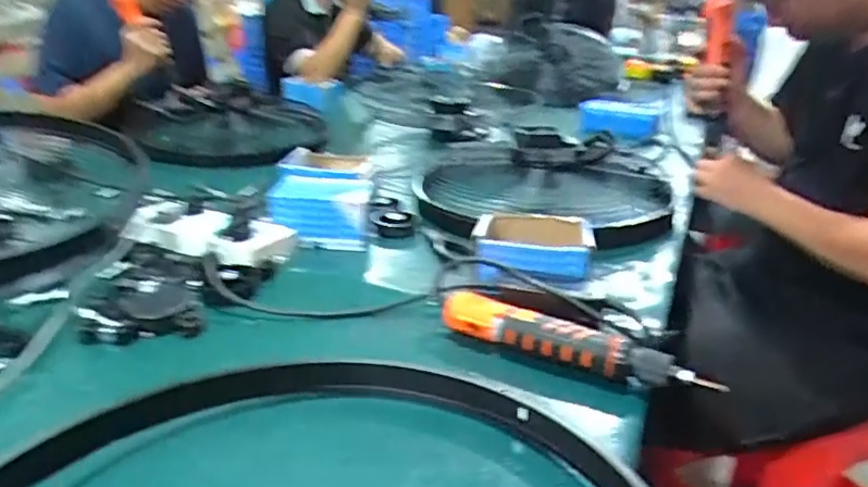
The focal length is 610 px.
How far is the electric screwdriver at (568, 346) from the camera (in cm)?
59.1
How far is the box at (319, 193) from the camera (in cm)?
98.8
